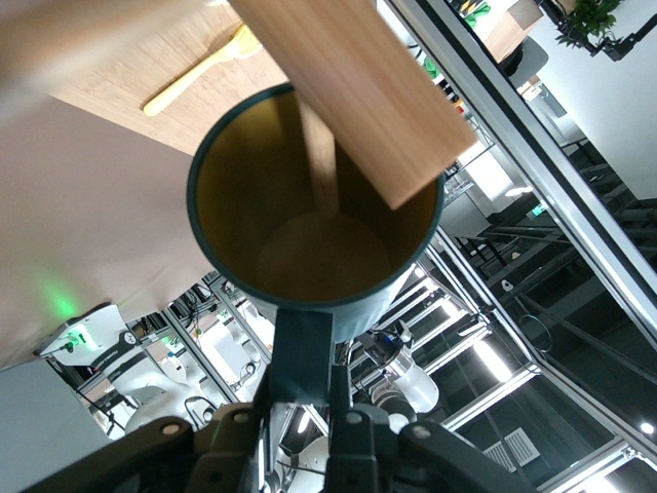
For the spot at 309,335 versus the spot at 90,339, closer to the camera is the spot at 309,335.
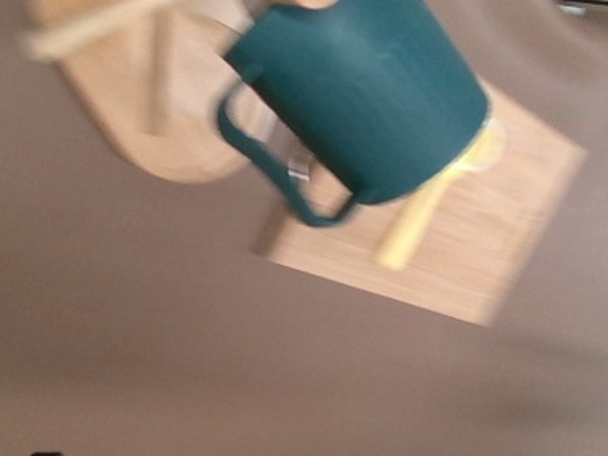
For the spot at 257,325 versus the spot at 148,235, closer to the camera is the spot at 148,235.
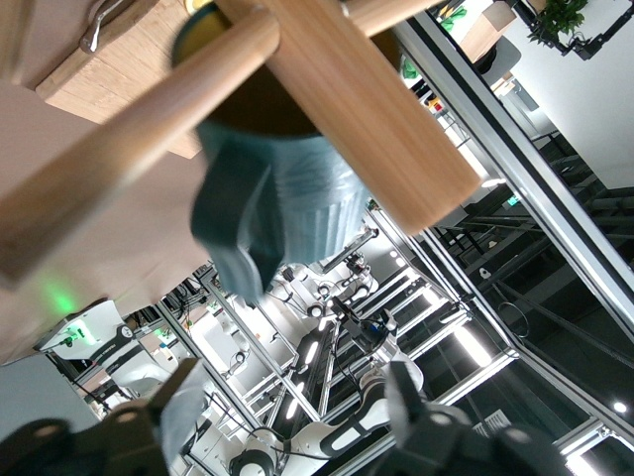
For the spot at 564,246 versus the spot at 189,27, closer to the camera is the spot at 189,27.
